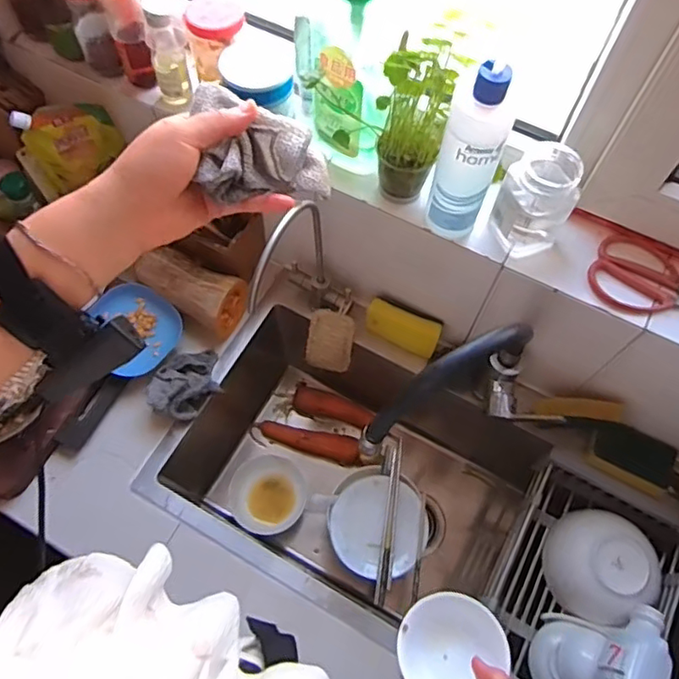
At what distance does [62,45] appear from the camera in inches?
30.20

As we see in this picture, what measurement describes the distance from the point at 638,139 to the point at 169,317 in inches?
25.85

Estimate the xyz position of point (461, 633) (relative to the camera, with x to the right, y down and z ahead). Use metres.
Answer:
(0.111, 0.265, 0.535)

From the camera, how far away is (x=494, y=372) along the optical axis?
795mm

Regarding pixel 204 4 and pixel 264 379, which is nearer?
pixel 204 4

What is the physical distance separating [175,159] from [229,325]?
54.4 cm

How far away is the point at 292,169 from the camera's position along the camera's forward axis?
0.41 m

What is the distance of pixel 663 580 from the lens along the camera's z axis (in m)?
0.81

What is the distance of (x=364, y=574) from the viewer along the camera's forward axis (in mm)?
931

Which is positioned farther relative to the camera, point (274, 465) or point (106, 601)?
point (274, 465)

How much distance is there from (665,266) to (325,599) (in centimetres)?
59.2

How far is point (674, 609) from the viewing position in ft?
2.50

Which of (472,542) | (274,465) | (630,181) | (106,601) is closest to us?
(106,601)

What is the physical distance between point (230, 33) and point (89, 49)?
0.22m

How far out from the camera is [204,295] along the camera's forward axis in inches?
33.62

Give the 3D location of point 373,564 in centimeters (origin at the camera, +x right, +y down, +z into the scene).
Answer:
(5.4, 35.0, 92.1)

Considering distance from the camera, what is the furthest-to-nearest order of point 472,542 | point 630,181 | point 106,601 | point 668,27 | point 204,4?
point 472,542
point 204,4
point 630,181
point 668,27
point 106,601

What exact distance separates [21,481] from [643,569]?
0.84 metres

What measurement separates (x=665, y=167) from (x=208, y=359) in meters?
0.65

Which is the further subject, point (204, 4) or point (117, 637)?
point (204, 4)

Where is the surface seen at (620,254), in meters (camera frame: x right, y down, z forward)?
(0.333, -0.101, 0.683)

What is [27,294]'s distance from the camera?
0.35m

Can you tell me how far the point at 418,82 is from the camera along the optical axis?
2.029 ft
